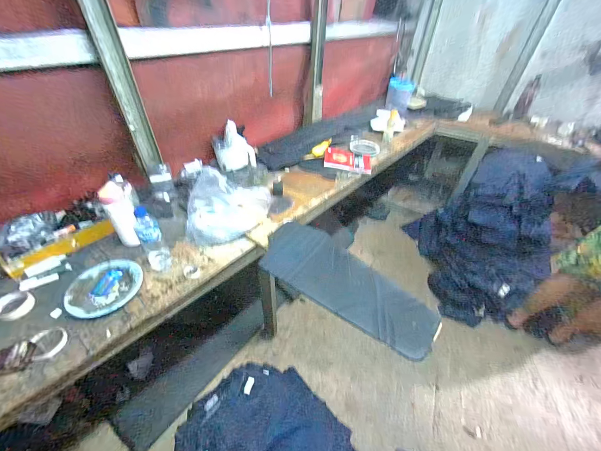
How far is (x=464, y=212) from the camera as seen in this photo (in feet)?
6.669

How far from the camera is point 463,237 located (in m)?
1.979

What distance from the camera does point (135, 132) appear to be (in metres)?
0.992

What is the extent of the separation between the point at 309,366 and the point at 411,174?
206.3 cm

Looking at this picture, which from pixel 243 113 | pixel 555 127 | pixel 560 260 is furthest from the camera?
pixel 555 127

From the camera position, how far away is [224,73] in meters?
1.241

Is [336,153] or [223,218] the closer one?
[223,218]

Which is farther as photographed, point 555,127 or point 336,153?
point 555,127

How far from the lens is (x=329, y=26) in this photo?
1603 millimetres

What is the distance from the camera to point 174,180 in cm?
114.1

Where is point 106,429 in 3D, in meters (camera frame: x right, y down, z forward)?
(-0.827, 0.867, 1.158)

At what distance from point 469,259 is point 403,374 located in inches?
35.32

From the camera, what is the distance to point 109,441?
3.742 feet

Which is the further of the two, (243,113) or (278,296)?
(278,296)

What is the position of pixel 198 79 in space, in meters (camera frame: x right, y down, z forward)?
(-0.444, -0.636, 1.183)

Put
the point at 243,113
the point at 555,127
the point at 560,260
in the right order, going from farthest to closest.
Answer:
1. the point at 555,127
2. the point at 560,260
3. the point at 243,113

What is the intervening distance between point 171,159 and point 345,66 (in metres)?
1.495

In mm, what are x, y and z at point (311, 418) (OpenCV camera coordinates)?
(42, 719, 1013)

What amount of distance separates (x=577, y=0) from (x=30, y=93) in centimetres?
299.3

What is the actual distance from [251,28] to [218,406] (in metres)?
1.507

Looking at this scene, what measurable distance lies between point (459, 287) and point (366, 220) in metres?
0.880

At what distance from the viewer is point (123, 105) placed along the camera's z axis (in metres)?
0.936

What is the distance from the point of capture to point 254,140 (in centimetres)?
146.8
